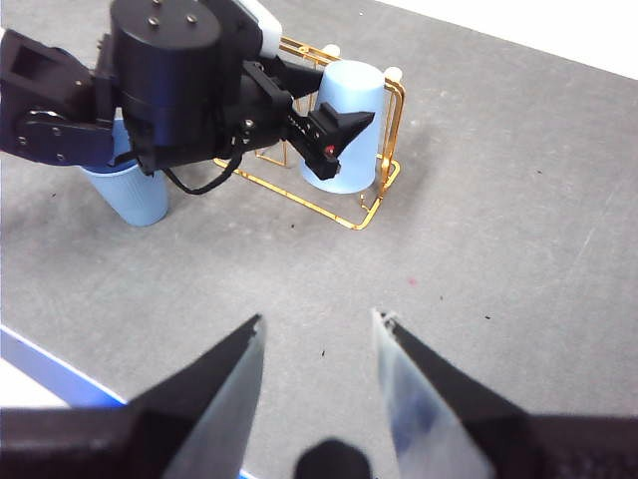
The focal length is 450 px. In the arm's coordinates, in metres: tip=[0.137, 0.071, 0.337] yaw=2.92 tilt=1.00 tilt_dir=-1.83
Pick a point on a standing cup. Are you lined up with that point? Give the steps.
Standing cup: pixel (134, 196)
Going straight down, the gripper lands: below the picture
Error right in the picture ~ -0.192 m
Error up in the picture ~ 0.262 m
Picture right, in the arm's axes = (cos(yaw), sin(yaw)) = (cos(2.92), sin(2.92)) = (-0.976, 0.220)
Picture up, in the arm's axes = (-sin(yaw), cos(yaw)) = (-0.220, -0.976)
Move = error right * picture right + error up * picture up = -0.192 * (-0.976, 0.220) + 0.262 * (-0.220, -0.976) = (0.130, -0.298) m
New position = tip + move = (0.137, 0.071) + (0.130, -0.298) = (0.267, -0.227) m
Distance to move = sqrt(0.130**2 + (-0.298)**2) = 0.325 m
Lined up (within 0.02 m)? 0.325 >= 0.02, so no
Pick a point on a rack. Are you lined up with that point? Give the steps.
Rack: pixel (384, 175)
Going straight down, the gripper lands: below the picture
Error right in the picture ~ 0.087 m
Error up in the picture ~ 0.325 m
Picture right, in the arm's axes = (cos(yaw), sin(yaw)) = (cos(2.92), sin(2.92)) = (-0.976, 0.220)
Picture up, in the arm's axes = (-sin(yaw), cos(yaw)) = (-0.220, -0.976)
Move = error right * picture right + error up * picture up = 0.087 * (-0.976, 0.220) + 0.325 * (-0.220, -0.976) = (-0.156, -0.298) m
New position = tip + move = (0.137, 0.071) + (-0.156, -0.298) = (-0.019, -0.227) m
Distance to move = sqrt((-0.156)**2 + (-0.298)**2) = 0.336 m
Lined up (within 0.02 m)? 0.336 >= 0.02, so no
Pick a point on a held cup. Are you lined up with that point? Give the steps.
Held cup: pixel (352, 91)
Going straight down, the gripper lands: below the picture
Error right in the picture ~ 0.024 m
Error up in the picture ~ 0.243 m
Picture right, in the arm's axes = (cos(yaw), sin(yaw)) = (cos(2.92), sin(2.92)) = (-0.976, 0.220)
Picture up, in the arm's axes = (-sin(yaw), cos(yaw)) = (-0.220, -0.976)
Move = error right * picture right + error up * picture up = 0.024 * (-0.976, 0.220) + 0.243 * (-0.220, -0.976) = (-0.077, -0.232) m
New position = tip + move = (0.137, 0.071) + (-0.077, -0.232) = (0.060, -0.161) m
Distance to move = sqrt((-0.077)**2 + (-0.232)**2) = 0.244 m
Lined up (within 0.02 m)? 0.244 >= 0.02, so no
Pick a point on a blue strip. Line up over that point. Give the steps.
Blue strip: pixel (49, 370)
Going straight down, the gripper lands: below the picture
Error right in the picture ~ -0.252 m
Error up in the picture ~ 0.095 m
Picture right, in the arm's axes = (cos(yaw), sin(yaw)) = (cos(2.92), sin(2.92)) = (-0.976, 0.220)
Picture up, in the arm's axes = (-sin(yaw), cos(yaw)) = (-0.220, -0.976)
Move = error right * picture right + error up * picture up = -0.252 * (-0.976, 0.220) + 0.095 * (-0.220, -0.976) = (0.225, -0.148) m
New position = tip + move = (0.137, 0.071) + (0.225, -0.148) = (0.362, -0.077) m
Distance to move = sqrt(0.225**2 + (-0.148)**2) = 0.269 m
Lined up before the move (within 0.02 m)? 0.269 >= 0.02, so no
